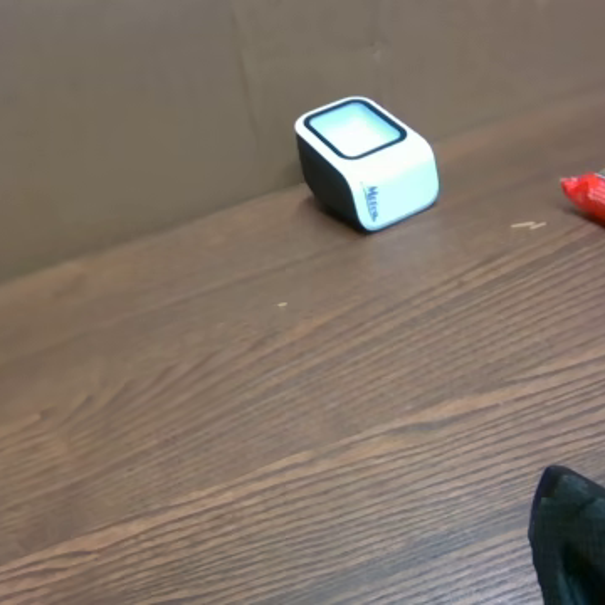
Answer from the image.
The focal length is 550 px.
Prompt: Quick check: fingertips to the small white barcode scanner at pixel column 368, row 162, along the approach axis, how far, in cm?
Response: 41.0 centimetres from the fingertips.

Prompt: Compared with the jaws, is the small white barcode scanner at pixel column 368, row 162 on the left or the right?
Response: Going by the photo, right.

